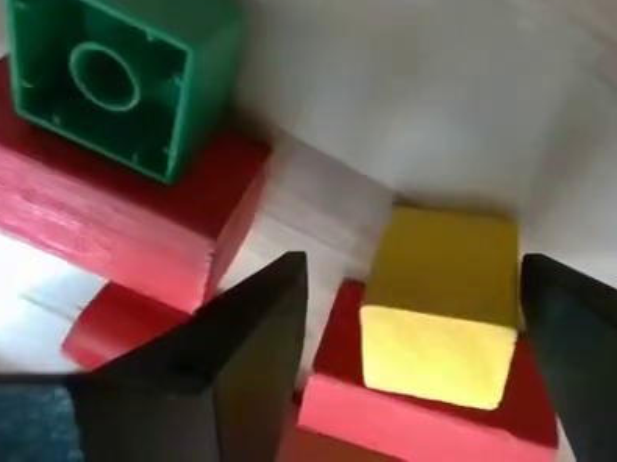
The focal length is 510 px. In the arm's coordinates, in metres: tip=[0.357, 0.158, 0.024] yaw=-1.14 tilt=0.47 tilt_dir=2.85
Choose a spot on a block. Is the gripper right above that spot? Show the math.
Block: at (441, 305)
Spot straight below the gripper: (418, 273)
Error right in the image ≈ 0.007 m
Error up in the image ≈ 0.008 m (as if seen from straight overhead; perspective puts the point's pixel below the landing spot)
Image right, in the arm's axes = (cos(yaw), sin(yaw)) = (cos(-1.14), sin(-1.14)) = (0.418, -0.909)
Image up, in the arm's axes = (-sin(yaw), cos(yaw)) = (0.909, 0.418)
Move = error right × image right + error up × image up = 0.007 × (0.418, -0.909) + 0.008 × (0.909, 0.418) = (0.010, -0.003) m
New position = tip + move = (0.357, 0.158) + (0.010, -0.003) = (0.367, 0.155) m
Distance to move = √(0.010² + (-0.003)²) = 0.010 m
Lined up (within 0.02 m)? 0.010 < 0.02, so yes
